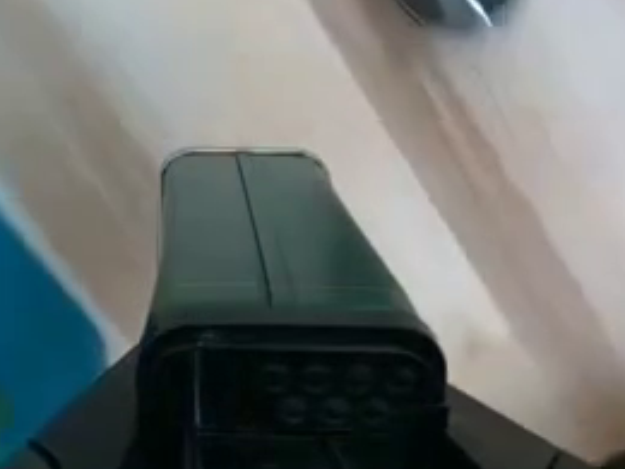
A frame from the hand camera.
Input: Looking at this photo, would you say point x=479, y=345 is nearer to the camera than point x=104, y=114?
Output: no
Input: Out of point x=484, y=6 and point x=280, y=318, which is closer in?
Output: point x=280, y=318
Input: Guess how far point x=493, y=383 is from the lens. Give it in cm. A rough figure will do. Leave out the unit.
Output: 23
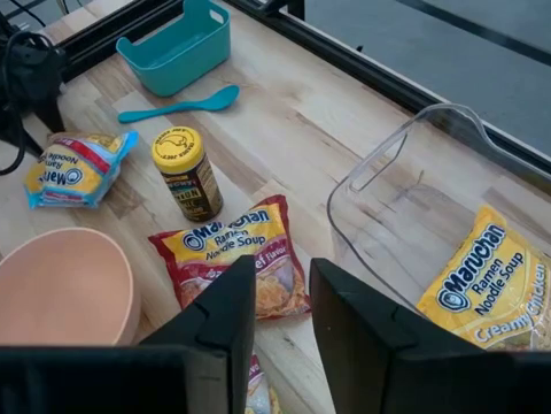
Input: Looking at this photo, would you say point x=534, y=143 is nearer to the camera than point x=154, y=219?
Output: no
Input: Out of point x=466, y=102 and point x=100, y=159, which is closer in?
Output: point x=100, y=159
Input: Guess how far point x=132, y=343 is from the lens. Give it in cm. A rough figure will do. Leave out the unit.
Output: 35
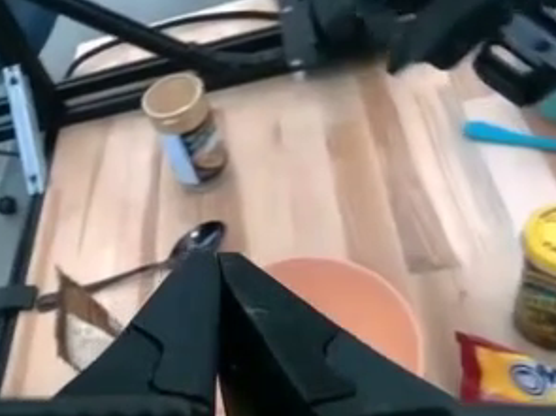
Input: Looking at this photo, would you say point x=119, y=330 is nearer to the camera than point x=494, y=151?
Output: yes
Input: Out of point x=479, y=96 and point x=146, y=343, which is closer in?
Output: point x=146, y=343
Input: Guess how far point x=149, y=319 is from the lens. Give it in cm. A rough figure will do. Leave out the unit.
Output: 7
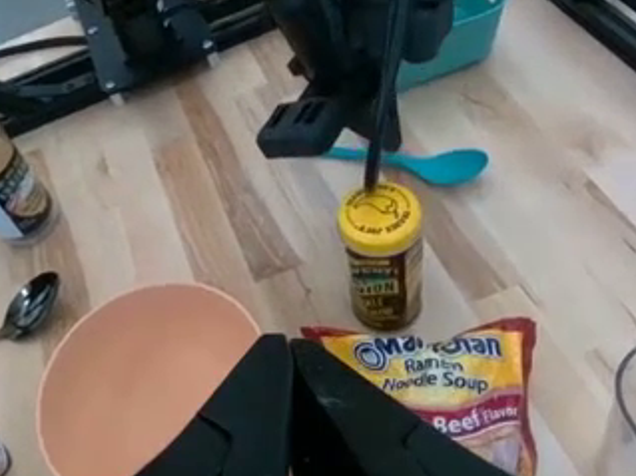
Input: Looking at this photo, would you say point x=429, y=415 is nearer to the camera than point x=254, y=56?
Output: yes
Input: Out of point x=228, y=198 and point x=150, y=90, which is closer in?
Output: point x=228, y=198
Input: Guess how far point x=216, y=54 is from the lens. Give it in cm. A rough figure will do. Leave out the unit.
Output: 66
